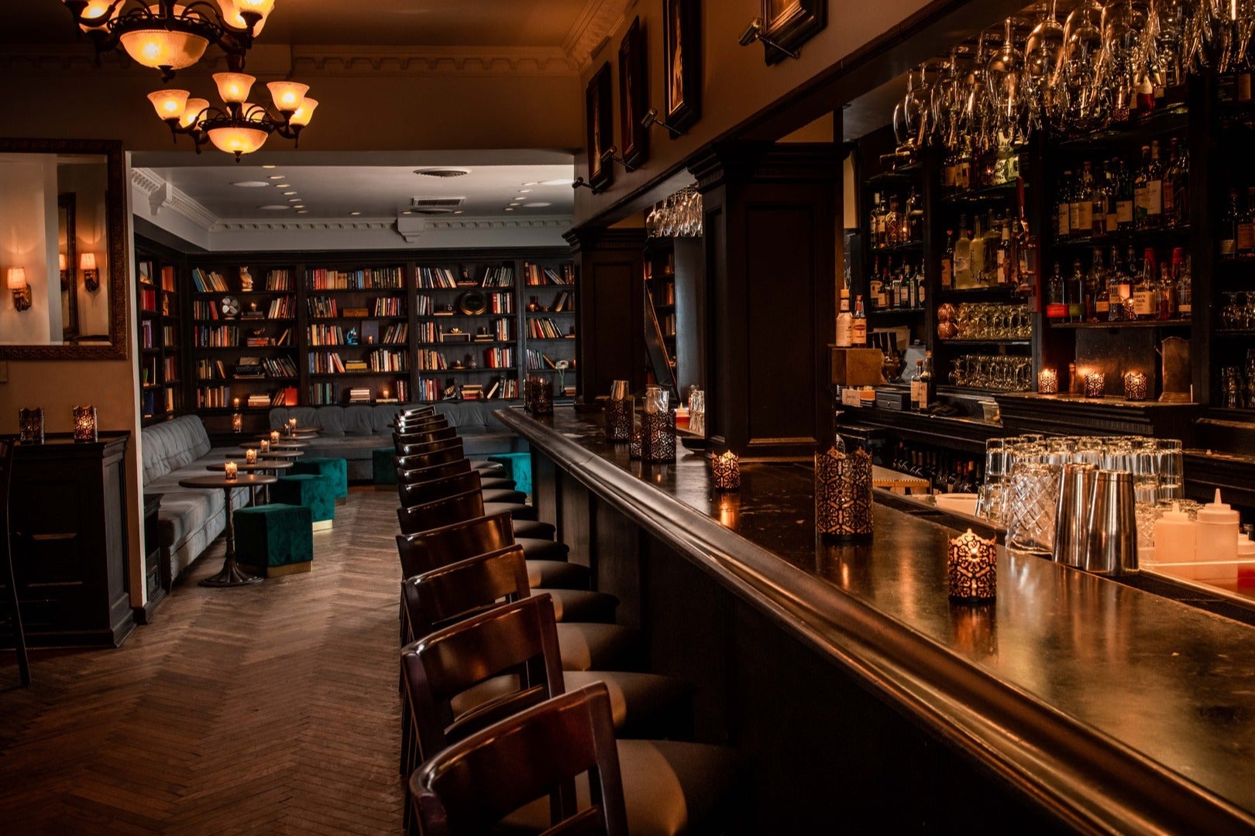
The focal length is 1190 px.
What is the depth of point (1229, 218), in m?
4.809
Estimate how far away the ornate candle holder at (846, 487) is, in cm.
266.6
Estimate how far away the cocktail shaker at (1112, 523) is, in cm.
224.4
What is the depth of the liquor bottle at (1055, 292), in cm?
608.6
